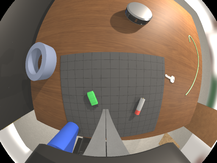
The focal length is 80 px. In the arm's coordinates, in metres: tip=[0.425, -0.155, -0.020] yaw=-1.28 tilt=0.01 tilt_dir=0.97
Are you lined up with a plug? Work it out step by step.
Plug: pixel (92, 99)
Where the gripper would land: (105, 101)
Error right in the picture ~ -0.034 m
Error up in the picture ~ 0.012 m
Picture right, in the arm's axes = (cos(yaw), sin(yaw)) = (cos(-1.28), sin(-1.28)) = (0.287, -0.958)
Picture up, in the arm's axes = (-sin(yaw), cos(yaw)) = (0.958, 0.287)
Move = error right * picture right + error up * picture up = -0.034 * (0.287, -0.958) + 0.012 * (0.958, 0.287) = (0.002, 0.036) m
Goal = tip + move = (0.425, -0.155) + (0.002, 0.036) = (0.427, -0.119) m
Distance to move = sqrt(0.002**2 + 0.036**2) = 0.036 m
Lined up (within 0.02 m)? 0.036 >= 0.02, so no
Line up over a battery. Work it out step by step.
Battery: pixel (139, 106)
Where the gripper would land: (105, 101)
Error right in the picture ~ 0.095 m
Error up in the picture ~ -0.012 m
Picture right, in the arm's axes = (cos(yaw), sin(yaw)) = (cos(-1.28), sin(-1.28)) = (0.287, -0.958)
Picture up, in the arm's axes = (-sin(yaw), cos(yaw)) = (0.958, 0.287)
Move = error right * picture right + error up * picture up = 0.095 * (0.287, -0.958) + (-0.012) * (0.958, 0.287) = (0.016, -0.094) m
Goal = tip + move = (0.425, -0.155) + (0.016, -0.094) = (0.441, -0.249) m
Distance to move = sqrt(0.016**2 + (-0.094)**2) = 0.095 m
Lined up to begin with (within 0.02 m)? 0.095 >= 0.02, so no
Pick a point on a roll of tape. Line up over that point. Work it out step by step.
Roll of tape: pixel (46, 62)
Where the gripper would land: (105, 101)
Error right in the picture ~ -0.149 m
Error up in the picture ~ 0.110 m
Picture right, in the arm's axes = (cos(yaw), sin(yaw)) = (cos(-1.28), sin(-1.28)) = (0.287, -0.958)
Picture up, in the arm's axes = (-sin(yaw), cos(yaw)) = (0.958, 0.287)
Move = error right * picture right + error up * picture up = -0.149 * (0.287, -0.958) + 0.110 * (0.958, 0.287) = (0.063, 0.174) m
Goal = tip + move = (0.425, -0.155) + (0.063, 0.174) = (0.488, 0.019) m
Distance to move = sqrt(0.063**2 + 0.174**2) = 0.185 m
Lined up to begin with (within 0.02 m)? 0.185 >= 0.02, so no
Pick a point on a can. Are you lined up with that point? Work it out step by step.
Can: pixel (138, 13)
Where the gripper would land: (105, 101)
Error right in the picture ~ 0.091 m
Error up in the picture ~ 0.254 m
Picture right, in the arm's axes = (cos(yaw), sin(yaw)) = (cos(-1.28), sin(-1.28)) = (0.287, -0.958)
Picture up, in the arm's axes = (-sin(yaw), cos(yaw)) = (0.958, 0.287)
Move = error right * picture right + error up * picture up = 0.091 * (0.287, -0.958) + 0.254 * (0.958, 0.287) = (0.269, -0.014) m
Goal = tip + move = (0.425, -0.155) + (0.269, -0.014) = (0.694, -0.169) m
Distance to move = sqrt(0.269**2 + (-0.014)**2) = 0.269 m
Lined up (within 0.02 m)? 0.269 >= 0.02, so no
